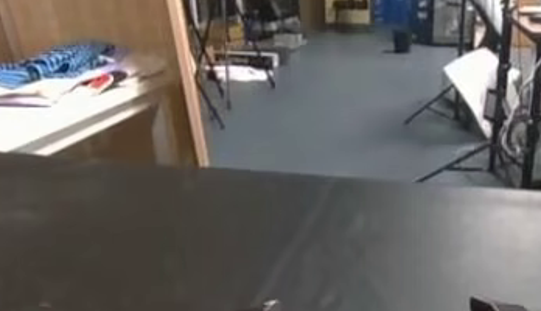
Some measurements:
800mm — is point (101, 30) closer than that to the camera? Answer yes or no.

no

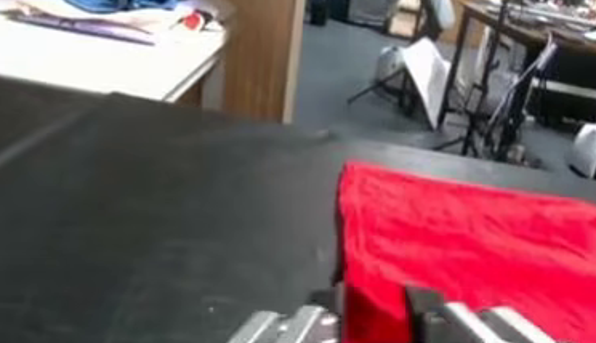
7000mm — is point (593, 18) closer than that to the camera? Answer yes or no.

yes

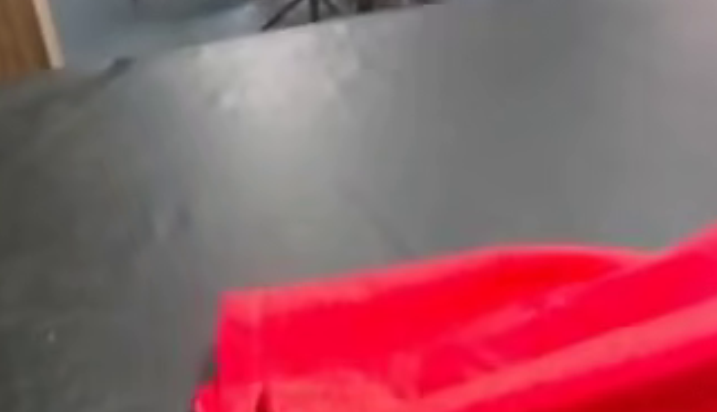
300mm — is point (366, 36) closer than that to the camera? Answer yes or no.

no

